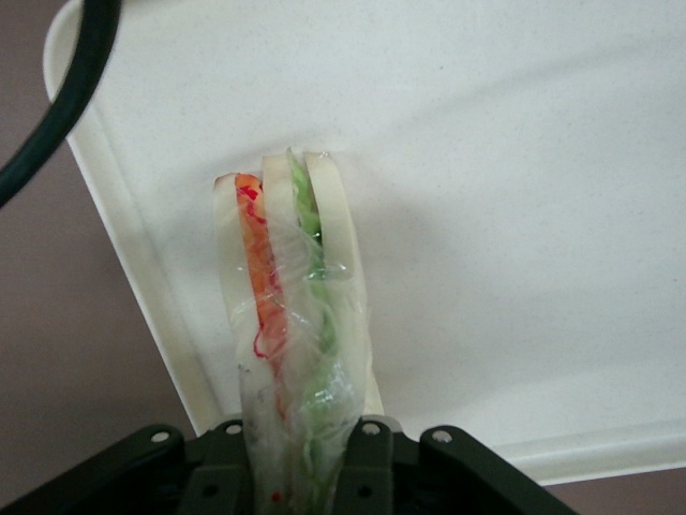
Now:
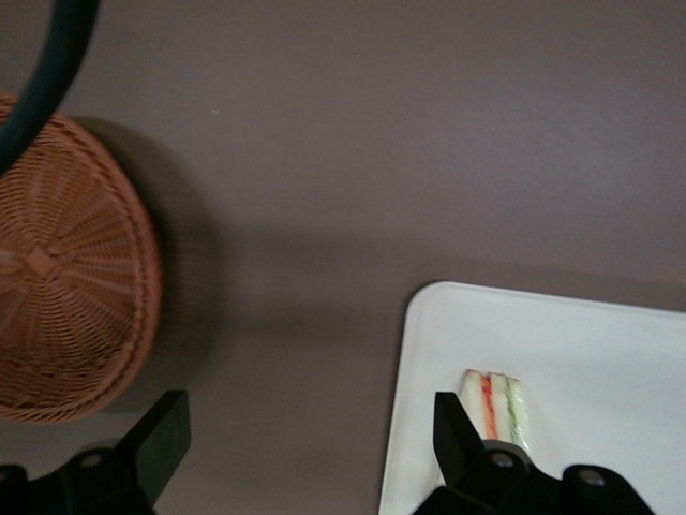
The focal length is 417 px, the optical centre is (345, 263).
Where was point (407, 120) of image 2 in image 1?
out of view
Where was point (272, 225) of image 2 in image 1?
out of view
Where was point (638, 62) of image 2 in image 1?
out of view
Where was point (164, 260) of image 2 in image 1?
out of view
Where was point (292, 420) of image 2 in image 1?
[28, 391]
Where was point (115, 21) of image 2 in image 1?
out of view
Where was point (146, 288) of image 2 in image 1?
out of view
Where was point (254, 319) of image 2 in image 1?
out of view
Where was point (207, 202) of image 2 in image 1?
out of view
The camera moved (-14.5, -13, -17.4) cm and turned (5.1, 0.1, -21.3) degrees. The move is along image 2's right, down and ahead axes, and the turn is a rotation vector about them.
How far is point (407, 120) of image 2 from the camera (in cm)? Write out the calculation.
Match in image 1: out of view, so can't triangulate
Estimated depth ≈ 33.8 cm
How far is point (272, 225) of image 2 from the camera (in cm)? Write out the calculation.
Match in image 1: out of view, so can't triangulate
Estimated depth ≈ 37.1 cm
